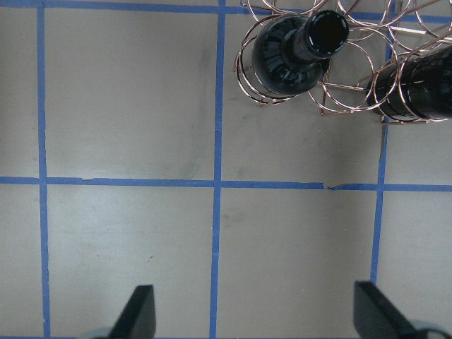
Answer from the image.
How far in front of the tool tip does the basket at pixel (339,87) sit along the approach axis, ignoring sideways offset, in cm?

~30.9 cm.

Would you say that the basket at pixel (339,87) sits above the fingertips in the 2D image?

Yes.

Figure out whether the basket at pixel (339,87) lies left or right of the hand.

Right.

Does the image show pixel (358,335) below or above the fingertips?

Below.

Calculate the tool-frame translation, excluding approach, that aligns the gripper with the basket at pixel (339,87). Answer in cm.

Right 14.3 cm and up 14.4 cm.

